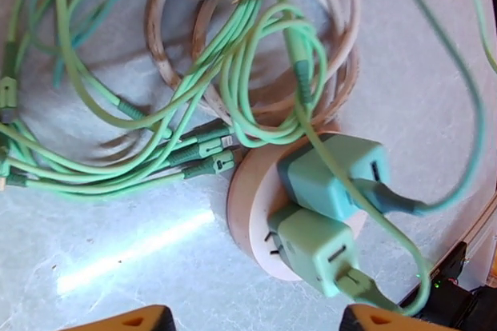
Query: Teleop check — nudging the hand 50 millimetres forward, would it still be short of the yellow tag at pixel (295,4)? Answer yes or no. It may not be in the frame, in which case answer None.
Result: None
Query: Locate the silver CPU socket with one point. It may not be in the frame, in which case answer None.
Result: None
